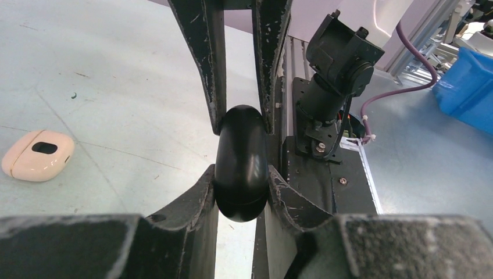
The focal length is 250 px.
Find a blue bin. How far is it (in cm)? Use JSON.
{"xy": [463, 89], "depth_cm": 53.7}
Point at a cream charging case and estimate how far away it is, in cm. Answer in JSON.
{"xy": [35, 160], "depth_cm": 22.0}
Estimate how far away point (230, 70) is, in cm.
45.7
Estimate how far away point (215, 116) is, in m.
0.133
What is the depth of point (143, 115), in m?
0.322
